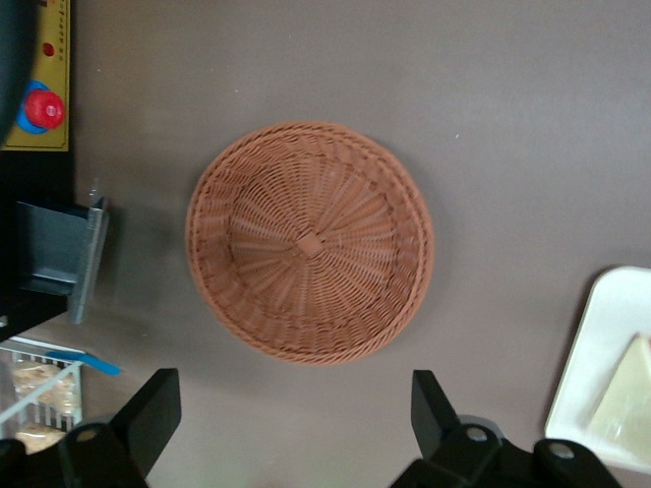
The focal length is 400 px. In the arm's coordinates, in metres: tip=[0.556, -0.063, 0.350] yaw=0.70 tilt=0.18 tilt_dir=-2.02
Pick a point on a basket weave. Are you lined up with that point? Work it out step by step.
Basket weave: at (310, 234)
Going straight down, the gripper lands at: (360, 228)
Offset right in the picture ≈ -0.062 m
Offset up in the picture ≈ -0.008 m
Picture right, in the arm's axes = (cos(yaw), sin(yaw)) = (cos(0.70), sin(0.70)) = (0.765, 0.644)
Picture up, in the arm's axes = (-sin(yaw), cos(yaw)) = (-0.644, 0.765)
Move = offset right × picture right + offset up × picture up = -0.062 × (0.765, 0.644) + (-0.008) × (-0.644, 0.765) = (-0.042, -0.046) m
New position = tip + move = (0.556, -0.063) + (-0.042, -0.046) = (0.514, -0.109) m
Distance to move = √((-0.042)² + (-0.046)²) = 0.062 m
Lined up (within 0.02 m)? 0.062 ≥ 0.02, so no
